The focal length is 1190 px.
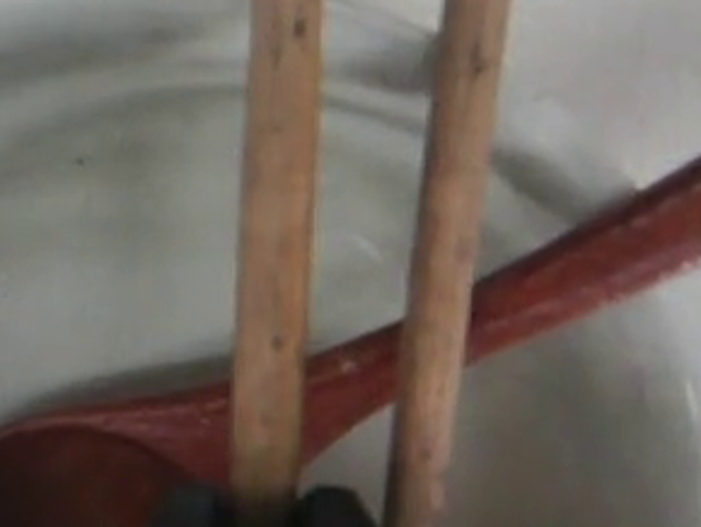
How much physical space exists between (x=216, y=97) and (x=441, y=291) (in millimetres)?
48

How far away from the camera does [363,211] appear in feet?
0.562

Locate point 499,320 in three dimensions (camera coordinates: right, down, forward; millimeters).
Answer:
(16, 6, 128)

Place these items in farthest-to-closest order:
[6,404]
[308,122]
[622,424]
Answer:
[6,404]
[622,424]
[308,122]

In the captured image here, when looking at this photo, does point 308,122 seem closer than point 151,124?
Yes

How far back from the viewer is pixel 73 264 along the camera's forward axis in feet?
0.539

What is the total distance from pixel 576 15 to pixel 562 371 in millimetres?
55

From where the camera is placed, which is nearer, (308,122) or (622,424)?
(308,122)

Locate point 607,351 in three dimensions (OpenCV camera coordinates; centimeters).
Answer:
(2.9, 1.0, 14.2)

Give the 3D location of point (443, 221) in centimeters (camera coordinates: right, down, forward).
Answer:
(0.9, -0.4, 11.8)

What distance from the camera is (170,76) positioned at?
13.7 centimetres

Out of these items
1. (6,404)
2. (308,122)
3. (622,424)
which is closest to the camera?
(308,122)

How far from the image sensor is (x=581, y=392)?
15.1 cm

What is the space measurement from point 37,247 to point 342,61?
6.1cm

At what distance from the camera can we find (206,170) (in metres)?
0.164

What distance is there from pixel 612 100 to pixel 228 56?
76 millimetres

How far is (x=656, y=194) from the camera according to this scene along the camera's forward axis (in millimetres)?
121

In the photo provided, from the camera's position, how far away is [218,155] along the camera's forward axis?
0.535 feet

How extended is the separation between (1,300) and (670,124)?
0.102 m

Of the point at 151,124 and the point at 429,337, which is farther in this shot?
the point at 151,124

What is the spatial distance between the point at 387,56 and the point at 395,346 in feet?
0.108

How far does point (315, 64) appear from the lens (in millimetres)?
107

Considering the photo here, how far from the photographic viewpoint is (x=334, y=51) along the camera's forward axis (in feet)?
0.400
